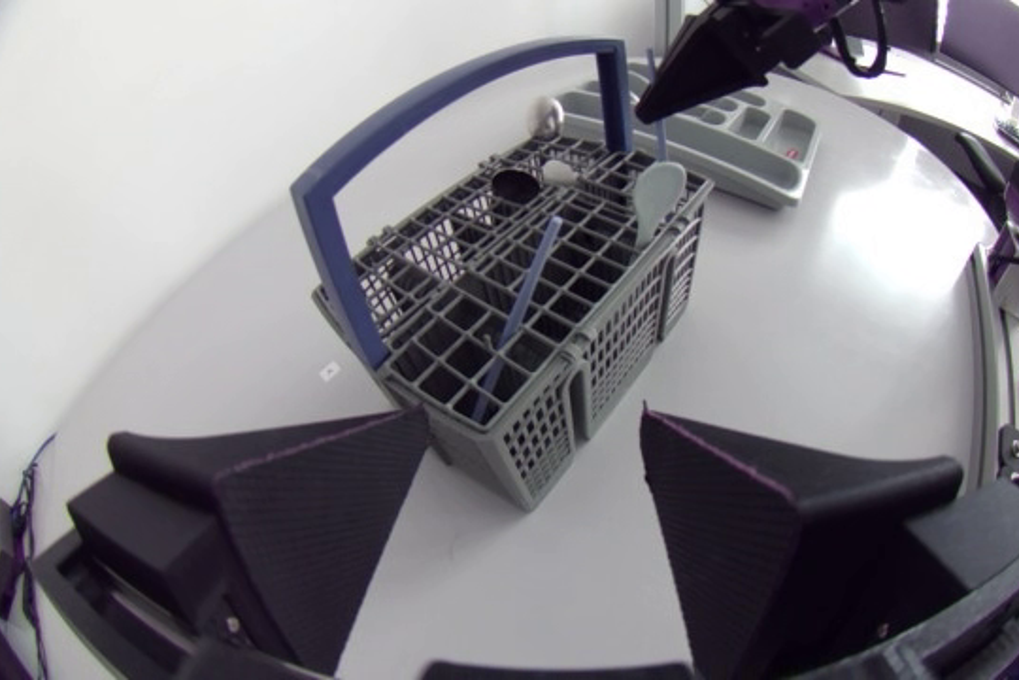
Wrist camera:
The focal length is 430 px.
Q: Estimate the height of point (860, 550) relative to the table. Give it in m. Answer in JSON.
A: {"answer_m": 0.211}
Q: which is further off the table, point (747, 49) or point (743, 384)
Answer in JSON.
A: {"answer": "point (747, 49)"}
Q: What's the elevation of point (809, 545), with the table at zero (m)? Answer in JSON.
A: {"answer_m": 0.212}
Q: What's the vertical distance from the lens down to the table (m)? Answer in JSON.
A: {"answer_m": 0.262}
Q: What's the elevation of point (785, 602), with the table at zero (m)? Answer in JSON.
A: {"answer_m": 0.203}
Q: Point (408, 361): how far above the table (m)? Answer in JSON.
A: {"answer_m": 0.118}
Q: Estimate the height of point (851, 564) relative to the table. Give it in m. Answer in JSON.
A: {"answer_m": 0.209}
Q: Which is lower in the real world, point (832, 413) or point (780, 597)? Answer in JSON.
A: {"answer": "point (832, 413)"}
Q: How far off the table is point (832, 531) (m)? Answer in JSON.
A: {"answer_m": 0.213}
